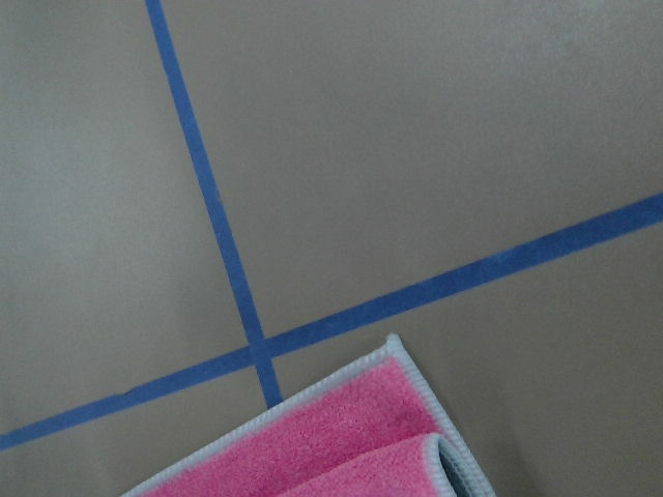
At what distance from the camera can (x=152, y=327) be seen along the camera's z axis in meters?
0.272

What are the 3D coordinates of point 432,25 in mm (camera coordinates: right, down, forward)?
(46, -101, 217)

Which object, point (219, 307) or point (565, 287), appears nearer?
point (565, 287)

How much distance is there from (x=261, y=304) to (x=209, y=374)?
0.049m

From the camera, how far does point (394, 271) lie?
219 mm

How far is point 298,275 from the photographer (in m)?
0.237

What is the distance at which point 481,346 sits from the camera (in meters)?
0.203

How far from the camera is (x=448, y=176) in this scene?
0.211 metres

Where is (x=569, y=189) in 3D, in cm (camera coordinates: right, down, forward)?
(9.5, -2.3, 19.2)

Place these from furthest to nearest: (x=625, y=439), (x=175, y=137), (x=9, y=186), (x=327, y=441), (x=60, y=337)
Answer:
1. (x=9, y=186)
2. (x=60, y=337)
3. (x=175, y=137)
4. (x=327, y=441)
5. (x=625, y=439)

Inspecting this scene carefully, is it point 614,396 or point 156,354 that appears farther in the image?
point 156,354

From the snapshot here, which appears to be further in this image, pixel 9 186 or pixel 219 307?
pixel 9 186

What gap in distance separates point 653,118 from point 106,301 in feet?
0.955

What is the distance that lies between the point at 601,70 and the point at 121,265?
26.3cm

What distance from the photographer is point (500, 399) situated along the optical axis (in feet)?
0.652

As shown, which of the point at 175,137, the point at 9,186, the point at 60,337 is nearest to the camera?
the point at 175,137

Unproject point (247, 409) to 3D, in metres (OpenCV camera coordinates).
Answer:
(-0.044, 0.084, 0.246)

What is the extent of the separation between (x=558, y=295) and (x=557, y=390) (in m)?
0.038

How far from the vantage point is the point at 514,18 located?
0.203 m

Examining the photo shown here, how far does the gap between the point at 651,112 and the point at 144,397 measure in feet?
0.925

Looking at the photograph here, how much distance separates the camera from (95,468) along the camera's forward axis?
0.285 meters

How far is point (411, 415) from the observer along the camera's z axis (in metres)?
0.208

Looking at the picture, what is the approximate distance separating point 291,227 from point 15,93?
0.238m
